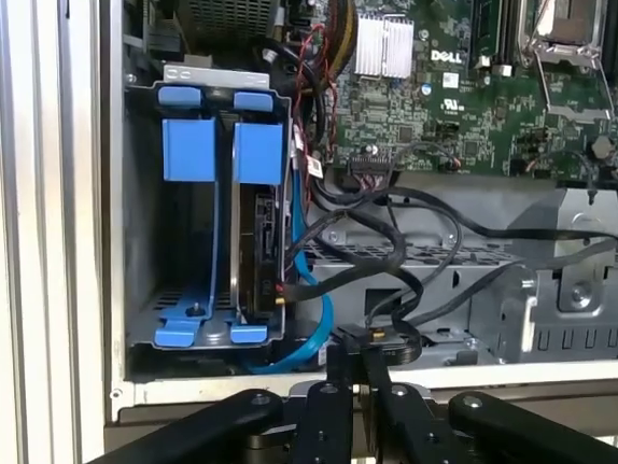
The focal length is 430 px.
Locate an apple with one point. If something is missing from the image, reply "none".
none
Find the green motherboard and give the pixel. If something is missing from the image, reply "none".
column 459, row 75
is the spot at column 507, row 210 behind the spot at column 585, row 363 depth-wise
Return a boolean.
True
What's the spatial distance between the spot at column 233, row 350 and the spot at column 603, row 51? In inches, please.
15.6
